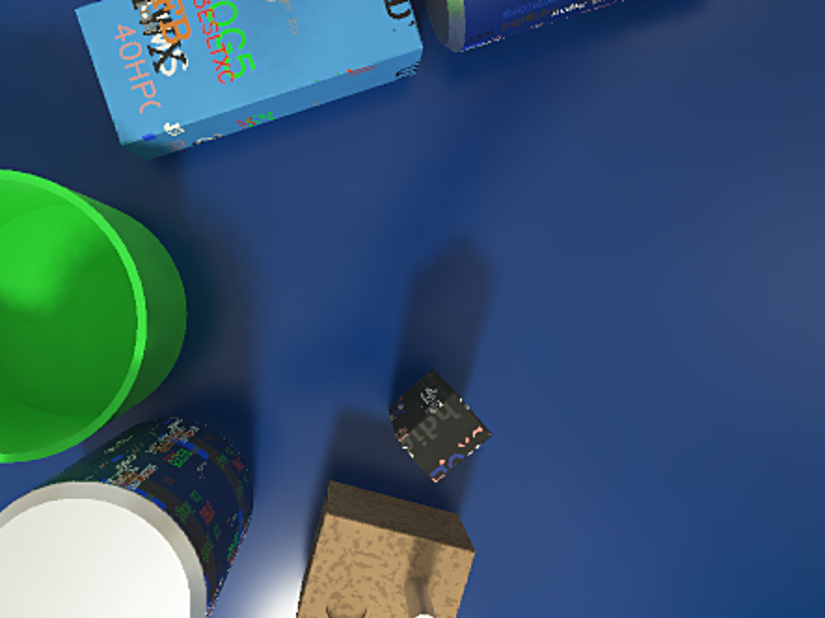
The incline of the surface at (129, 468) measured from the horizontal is 90 deg.
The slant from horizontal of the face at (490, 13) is 56 deg.
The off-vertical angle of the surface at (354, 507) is 0 deg.
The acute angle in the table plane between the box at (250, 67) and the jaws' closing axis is 18 deg.
